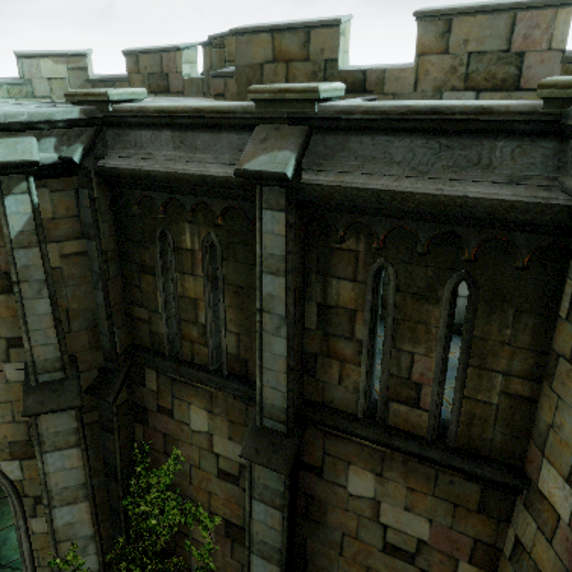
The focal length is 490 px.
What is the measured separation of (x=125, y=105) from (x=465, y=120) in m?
4.81

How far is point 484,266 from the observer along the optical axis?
5996 mm

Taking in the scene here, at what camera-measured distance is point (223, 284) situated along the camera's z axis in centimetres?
780

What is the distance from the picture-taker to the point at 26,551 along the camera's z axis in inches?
390

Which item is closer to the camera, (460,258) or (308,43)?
(460,258)

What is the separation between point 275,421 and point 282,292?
224 centimetres

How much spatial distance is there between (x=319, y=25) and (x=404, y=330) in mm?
6047

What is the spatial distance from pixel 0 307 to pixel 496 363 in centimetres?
784

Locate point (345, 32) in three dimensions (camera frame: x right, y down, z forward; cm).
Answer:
(110, -488, 922)

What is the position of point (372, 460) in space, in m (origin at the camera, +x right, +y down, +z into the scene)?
(1.25, 2.60, 7.67)

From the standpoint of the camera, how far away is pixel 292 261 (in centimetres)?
659

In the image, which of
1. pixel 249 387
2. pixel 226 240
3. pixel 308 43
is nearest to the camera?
pixel 226 240

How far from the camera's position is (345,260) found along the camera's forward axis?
6731 mm

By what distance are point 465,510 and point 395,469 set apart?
1008 mm

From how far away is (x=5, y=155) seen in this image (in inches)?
264

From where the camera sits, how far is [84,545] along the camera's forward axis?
31.2 ft

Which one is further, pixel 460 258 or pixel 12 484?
pixel 12 484

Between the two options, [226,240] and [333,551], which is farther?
[333,551]

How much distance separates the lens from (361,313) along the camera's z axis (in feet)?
22.7

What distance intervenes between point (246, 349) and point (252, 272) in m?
1.41

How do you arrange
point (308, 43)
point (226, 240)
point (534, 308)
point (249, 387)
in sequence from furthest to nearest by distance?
point (308, 43) > point (249, 387) > point (226, 240) > point (534, 308)

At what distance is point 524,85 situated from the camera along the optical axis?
8161 mm

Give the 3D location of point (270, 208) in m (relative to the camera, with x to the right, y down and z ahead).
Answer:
(-0.23, -1.04, 6.43)
